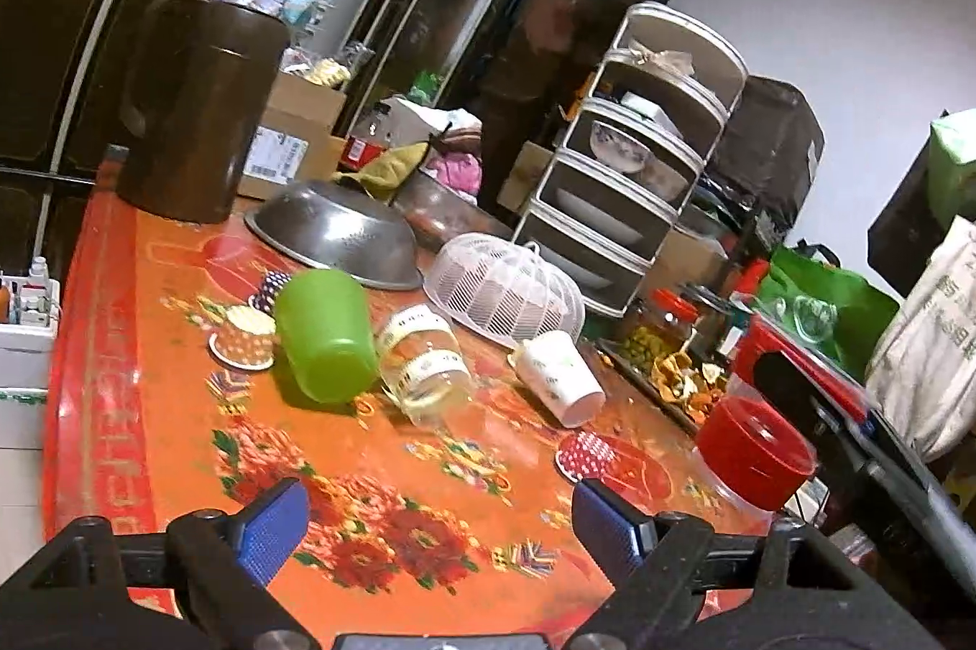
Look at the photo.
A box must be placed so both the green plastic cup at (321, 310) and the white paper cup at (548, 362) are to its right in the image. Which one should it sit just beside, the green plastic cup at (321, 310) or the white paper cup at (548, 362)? the green plastic cup
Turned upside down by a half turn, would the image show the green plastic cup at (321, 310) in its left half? no
